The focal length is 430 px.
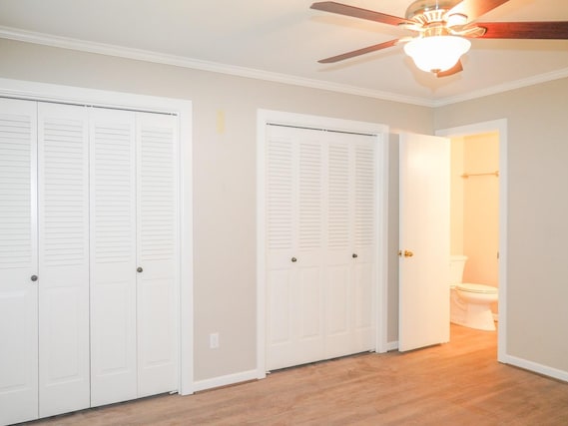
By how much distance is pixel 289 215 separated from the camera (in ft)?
12.0

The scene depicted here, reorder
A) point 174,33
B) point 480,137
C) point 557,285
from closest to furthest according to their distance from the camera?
point 174,33 → point 557,285 → point 480,137

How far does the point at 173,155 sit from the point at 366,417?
7.44 ft

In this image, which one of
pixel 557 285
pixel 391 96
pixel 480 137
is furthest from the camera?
pixel 480 137

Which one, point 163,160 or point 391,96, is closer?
point 163,160

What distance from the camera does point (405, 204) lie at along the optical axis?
4048 mm

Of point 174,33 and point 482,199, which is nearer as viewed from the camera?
point 174,33

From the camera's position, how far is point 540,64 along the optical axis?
129 inches

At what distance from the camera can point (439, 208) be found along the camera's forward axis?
13.9ft

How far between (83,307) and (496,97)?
3.87 m

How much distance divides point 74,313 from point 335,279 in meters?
2.16

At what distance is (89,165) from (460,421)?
299cm

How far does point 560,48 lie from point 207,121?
99.3 inches

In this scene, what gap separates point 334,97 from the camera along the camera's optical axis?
3.84 metres

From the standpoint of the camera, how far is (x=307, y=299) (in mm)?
3772

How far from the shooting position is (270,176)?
3552 mm

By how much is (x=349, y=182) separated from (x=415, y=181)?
658 mm

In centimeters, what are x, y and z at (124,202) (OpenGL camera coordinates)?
(-112, 8, -300)

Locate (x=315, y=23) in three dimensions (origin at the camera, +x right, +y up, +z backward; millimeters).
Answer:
(188, 1120, -2525)

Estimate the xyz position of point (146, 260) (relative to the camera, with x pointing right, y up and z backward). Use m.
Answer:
(-1.00, -0.35, -3.08)

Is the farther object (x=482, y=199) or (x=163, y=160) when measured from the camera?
(x=482, y=199)

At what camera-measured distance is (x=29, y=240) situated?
2721 millimetres

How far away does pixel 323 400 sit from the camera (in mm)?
3087
